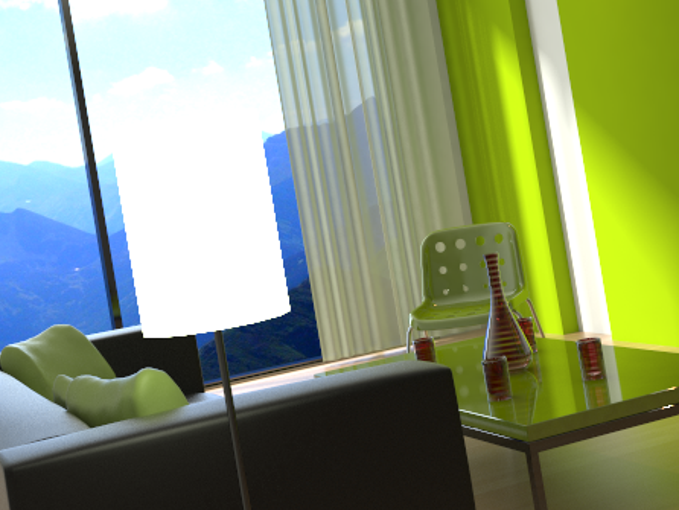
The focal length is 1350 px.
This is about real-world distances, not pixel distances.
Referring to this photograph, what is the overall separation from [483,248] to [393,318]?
6.28 ft

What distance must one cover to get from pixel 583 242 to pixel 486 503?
325 cm

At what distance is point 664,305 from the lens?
6.50 meters

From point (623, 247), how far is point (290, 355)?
24.7 ft

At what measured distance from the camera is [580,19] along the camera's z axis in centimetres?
671

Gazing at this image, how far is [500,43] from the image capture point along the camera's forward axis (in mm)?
7529

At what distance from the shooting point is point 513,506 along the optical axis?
13.7 feet

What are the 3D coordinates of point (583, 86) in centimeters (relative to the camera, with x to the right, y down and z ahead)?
(124, -86, 680)

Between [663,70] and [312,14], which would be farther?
[312,14]

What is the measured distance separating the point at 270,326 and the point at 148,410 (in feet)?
35.5

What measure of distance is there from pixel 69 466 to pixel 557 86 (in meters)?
4.96

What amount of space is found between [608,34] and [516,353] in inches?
103

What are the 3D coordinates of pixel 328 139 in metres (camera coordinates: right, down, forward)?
(-0.07, -0.67, 7.78)

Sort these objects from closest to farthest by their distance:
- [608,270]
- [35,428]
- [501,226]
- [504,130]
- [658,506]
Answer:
[35,428] → [658,506] → [501,226] → [608,270] → [504,130]

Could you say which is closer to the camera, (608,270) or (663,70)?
(663,70)

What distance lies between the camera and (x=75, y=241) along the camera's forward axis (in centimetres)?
1357

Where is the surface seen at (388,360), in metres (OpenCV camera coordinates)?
(0.19, 0.40, 5.24)

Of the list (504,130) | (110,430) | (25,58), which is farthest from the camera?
(25,58)

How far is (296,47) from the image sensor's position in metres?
7.72

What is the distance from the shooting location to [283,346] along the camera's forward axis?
13926mm

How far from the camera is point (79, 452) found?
2.79 metres

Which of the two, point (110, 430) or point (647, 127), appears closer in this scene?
point (110, 430)

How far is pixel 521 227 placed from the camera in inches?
303
